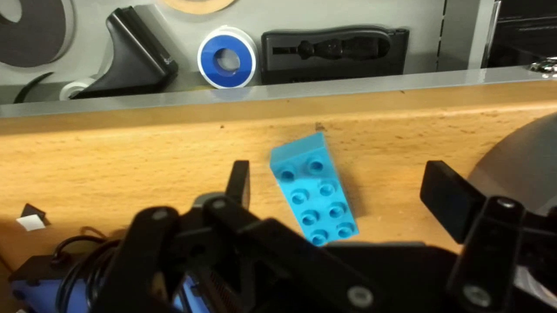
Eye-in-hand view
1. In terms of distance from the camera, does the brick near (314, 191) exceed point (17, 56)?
no
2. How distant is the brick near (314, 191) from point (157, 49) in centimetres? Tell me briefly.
Around 21.8 centimeters, point to point.
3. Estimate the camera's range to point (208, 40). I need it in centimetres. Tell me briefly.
It's 31.8 centimeters away.
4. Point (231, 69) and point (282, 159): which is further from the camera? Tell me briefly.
Point (231, 69), it's more distant.
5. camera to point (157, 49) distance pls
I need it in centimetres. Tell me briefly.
Roughly 31.5 centimeters.
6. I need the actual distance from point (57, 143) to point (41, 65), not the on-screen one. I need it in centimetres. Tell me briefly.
The distance is about 17.7 centimeters.
